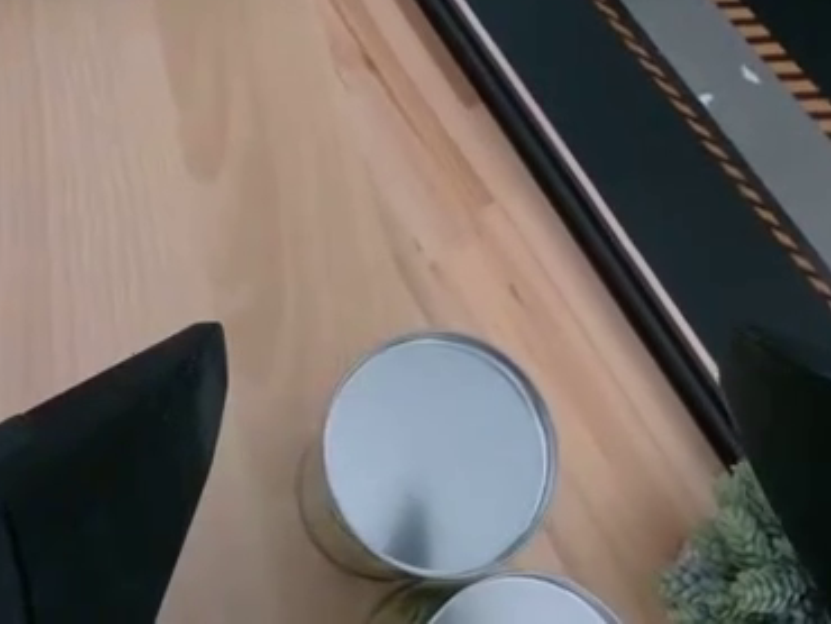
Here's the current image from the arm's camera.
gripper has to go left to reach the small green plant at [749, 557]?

No

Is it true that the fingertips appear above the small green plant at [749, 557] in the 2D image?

Yes

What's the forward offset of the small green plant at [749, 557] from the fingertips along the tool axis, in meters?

0.185 m

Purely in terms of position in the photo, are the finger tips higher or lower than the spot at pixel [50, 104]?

Lower

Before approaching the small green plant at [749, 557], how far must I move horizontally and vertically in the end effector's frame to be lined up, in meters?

Right: 0.155 m, then down: 0.228 m

